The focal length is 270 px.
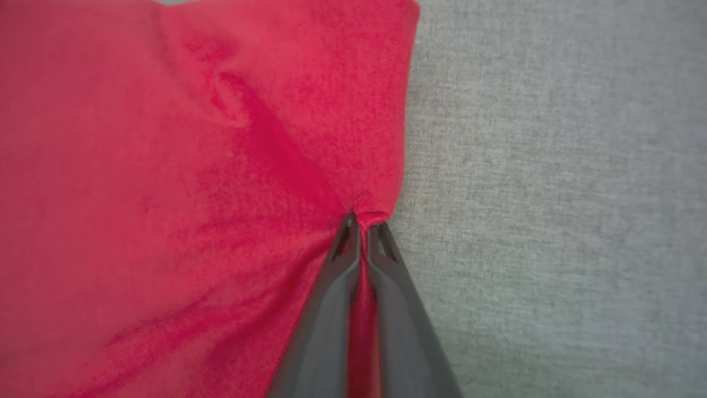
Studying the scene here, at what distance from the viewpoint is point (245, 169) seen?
9.5cm

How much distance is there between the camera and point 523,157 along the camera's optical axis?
0.312 ft

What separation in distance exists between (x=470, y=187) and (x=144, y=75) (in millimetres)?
125

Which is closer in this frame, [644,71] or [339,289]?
[339,289]

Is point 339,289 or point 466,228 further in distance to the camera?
point 466,228

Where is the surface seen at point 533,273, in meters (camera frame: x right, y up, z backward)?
(0.060, -0.025, -0.090)

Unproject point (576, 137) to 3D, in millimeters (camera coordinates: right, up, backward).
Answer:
(80, 21, -95)

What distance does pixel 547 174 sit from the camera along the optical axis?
94 mm

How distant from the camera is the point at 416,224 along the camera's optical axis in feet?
0.306

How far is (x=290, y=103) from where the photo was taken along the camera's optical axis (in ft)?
0.298

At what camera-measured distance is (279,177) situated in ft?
0.309

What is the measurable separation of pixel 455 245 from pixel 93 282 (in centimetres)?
12.8

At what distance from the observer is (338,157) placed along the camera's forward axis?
9.0 centimetres

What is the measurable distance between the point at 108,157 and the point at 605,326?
0.603ft

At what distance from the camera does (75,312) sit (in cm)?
9.3

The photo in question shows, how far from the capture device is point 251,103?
0.094 meters

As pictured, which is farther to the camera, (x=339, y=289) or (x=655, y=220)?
(x=655, y=220)

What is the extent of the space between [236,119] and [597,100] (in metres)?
0.132

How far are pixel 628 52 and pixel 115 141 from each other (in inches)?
7.80

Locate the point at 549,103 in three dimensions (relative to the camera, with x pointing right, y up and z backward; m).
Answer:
(0.072, 0.034, -0.098)

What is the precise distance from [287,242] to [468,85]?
0.086 metres
